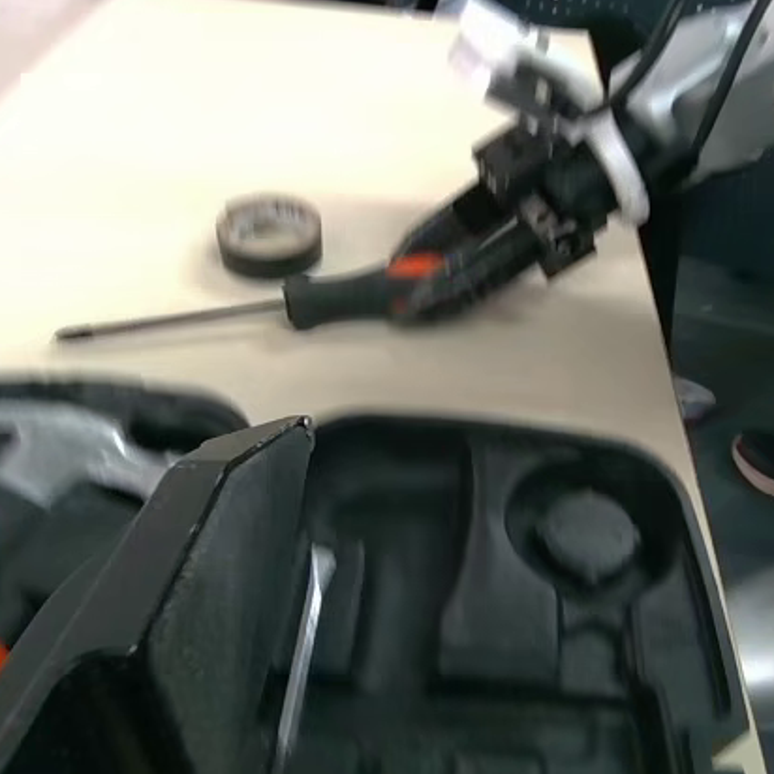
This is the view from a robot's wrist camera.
Input: How much is the width of the tape measure in inches? Digits only.
Output: 1.9
Input: The screwdriver at (378,292) to the tape measure at (269,233), how far in inches? Digits only.
Output: 2.8
Input: How far off is the tape measure from whoever took this picture in inches? Digits only.
Output: 14.2
